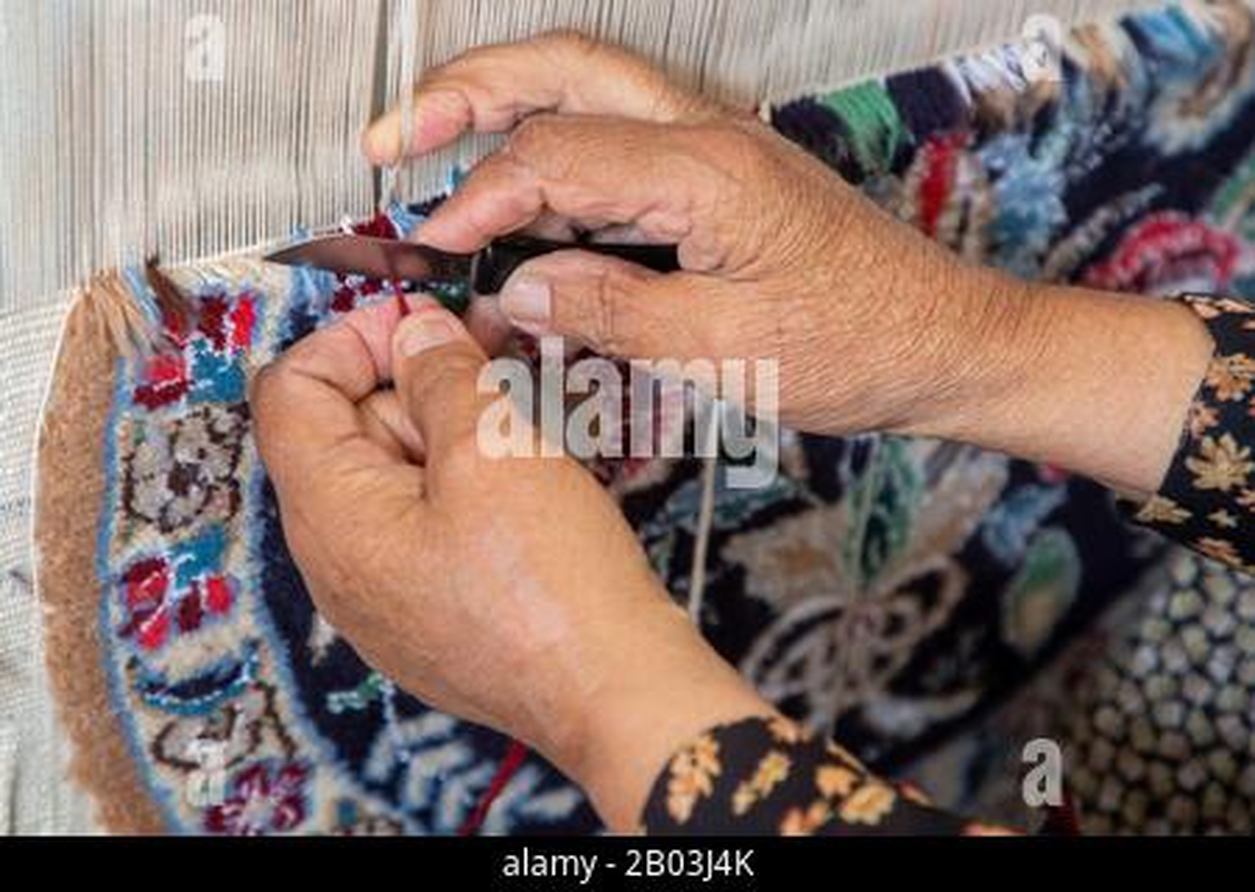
(1) Camera-to-cutting knife at (450, 266) range in mm?
Solution: Around 766 millimetres.
